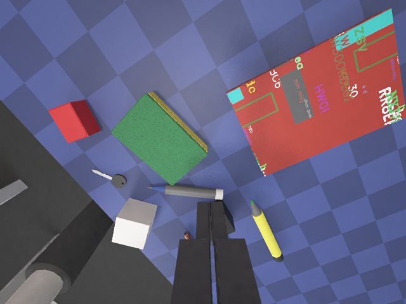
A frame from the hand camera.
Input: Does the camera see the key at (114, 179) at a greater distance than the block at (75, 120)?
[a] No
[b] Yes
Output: [b] Yes
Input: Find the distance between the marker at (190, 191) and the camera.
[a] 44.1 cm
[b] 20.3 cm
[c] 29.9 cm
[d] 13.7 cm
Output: [c] 29.9 cm
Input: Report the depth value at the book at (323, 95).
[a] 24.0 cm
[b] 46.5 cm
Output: [a] 24.0 cm
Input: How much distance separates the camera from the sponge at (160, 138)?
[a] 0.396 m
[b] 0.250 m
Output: [b] 0.250 m
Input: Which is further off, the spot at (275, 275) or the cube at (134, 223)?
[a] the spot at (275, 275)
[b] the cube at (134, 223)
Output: [a] the spot at (275, 275)
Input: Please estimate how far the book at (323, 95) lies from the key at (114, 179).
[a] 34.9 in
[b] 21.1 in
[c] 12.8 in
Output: [c] 12.8 in
